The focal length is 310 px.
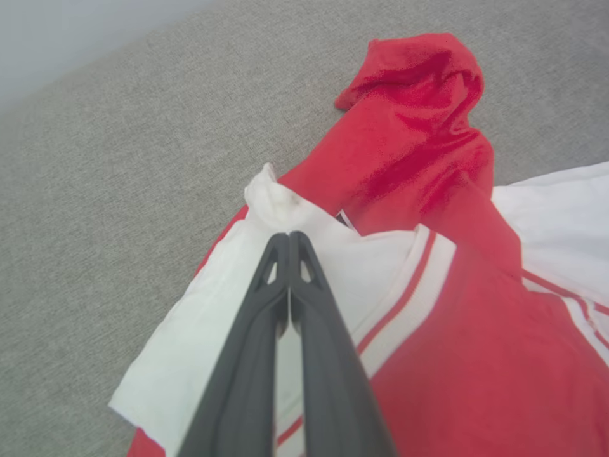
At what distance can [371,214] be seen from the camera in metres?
0.17

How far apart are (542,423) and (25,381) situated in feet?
0.86

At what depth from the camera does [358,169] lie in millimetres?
166

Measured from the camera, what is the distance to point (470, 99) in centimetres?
16.8

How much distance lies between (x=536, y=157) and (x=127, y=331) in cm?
26.9

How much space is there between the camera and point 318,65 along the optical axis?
0.23 metres

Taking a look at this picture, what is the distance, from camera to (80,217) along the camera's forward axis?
0.20 metres

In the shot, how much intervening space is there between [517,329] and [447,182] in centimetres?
7.9

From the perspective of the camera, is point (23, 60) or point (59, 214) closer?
point (59, 214)

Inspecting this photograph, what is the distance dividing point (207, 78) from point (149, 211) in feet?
0.37

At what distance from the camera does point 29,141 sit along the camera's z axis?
0.23m

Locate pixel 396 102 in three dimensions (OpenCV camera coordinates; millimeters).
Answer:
(50, -70, 169)

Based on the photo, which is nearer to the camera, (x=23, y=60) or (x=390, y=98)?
(x=390, y=98)

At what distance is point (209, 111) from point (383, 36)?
0.473 ft

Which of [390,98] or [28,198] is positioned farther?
[28,198]

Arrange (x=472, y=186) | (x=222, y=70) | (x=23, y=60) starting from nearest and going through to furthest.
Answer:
1. (x=472, y=186)
2. (x=222, y=70)
3. (x=23, y=60)

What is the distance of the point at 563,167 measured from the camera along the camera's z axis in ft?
0.63

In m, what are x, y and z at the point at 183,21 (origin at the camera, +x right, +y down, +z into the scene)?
(-0.103, -0.177, 0.255)

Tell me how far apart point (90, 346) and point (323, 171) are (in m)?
0.16

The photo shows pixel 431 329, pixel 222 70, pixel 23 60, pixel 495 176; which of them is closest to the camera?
pixel 431 329

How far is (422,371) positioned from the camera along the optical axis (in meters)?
0.13

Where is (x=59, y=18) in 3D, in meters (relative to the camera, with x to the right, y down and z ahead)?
(-0.287, -0.246, 0.338)

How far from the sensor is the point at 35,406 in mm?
164
